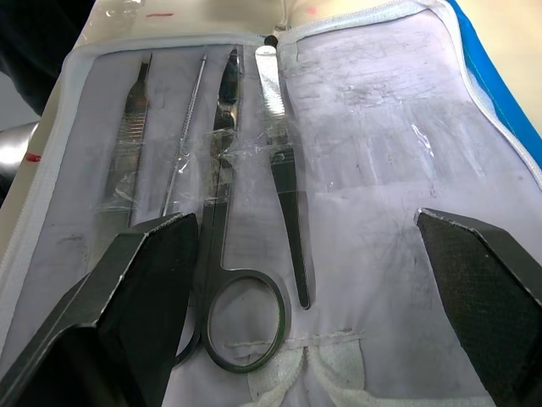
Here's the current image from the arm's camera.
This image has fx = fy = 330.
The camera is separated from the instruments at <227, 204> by 11 centimetres.
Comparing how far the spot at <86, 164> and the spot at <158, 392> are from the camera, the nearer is the spot at <158, 392>.
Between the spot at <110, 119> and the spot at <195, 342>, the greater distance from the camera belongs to the spot at <110, 119>.
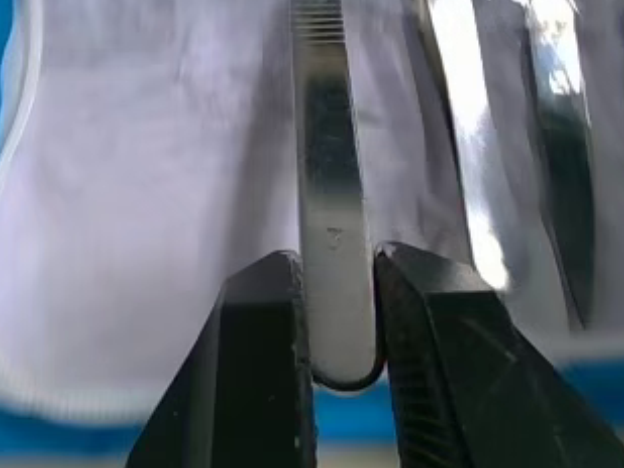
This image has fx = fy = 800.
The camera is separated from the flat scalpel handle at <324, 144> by 12 centimetres.
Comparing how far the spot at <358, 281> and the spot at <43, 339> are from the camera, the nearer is the spot at <358, 281>.
